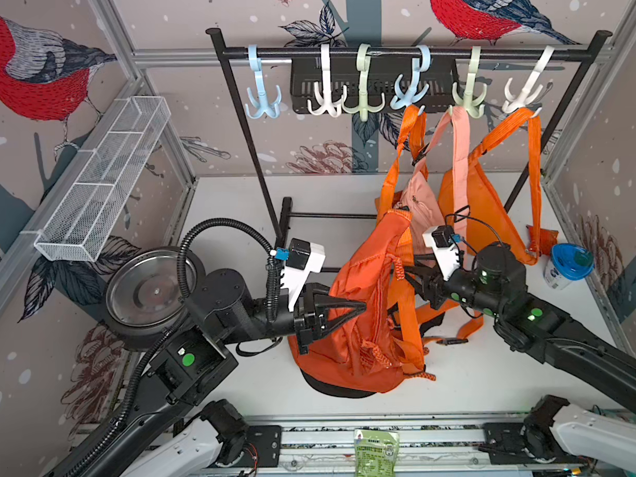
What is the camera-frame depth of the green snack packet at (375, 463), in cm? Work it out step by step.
Real span ≈ 8.0 cm
Edge pixels: (354, 462), (396, 464)
Span in the image = √((396 − 354)² + (464 − 462)²) = 42 px
Focal length ≈ 380 px
Depth = focal length × real span / span in the image = 380 × 8.0 / 42 = 72.4 cm
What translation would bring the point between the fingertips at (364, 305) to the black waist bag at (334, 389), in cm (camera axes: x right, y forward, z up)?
-5.3, 24.8, -24.3
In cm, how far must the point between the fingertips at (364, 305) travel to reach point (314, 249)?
12.1
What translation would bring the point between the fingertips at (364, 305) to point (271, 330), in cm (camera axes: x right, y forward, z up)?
-12.8, -3.7, -2.5
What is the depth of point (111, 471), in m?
0.425
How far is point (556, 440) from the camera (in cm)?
63.0
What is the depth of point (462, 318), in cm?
91.3
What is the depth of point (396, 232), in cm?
54.0
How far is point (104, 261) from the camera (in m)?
0.874
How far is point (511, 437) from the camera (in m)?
0.748
